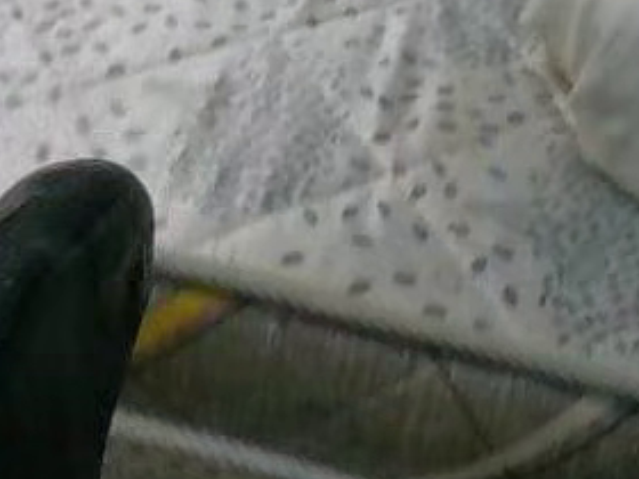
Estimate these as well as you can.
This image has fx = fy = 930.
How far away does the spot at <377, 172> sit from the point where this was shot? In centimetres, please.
37.2 cm

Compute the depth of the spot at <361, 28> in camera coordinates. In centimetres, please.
43.0 cm

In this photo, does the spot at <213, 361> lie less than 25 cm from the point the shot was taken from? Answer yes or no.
No

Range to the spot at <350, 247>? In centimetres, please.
34.6 cm

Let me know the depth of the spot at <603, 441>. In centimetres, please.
32.0 cm

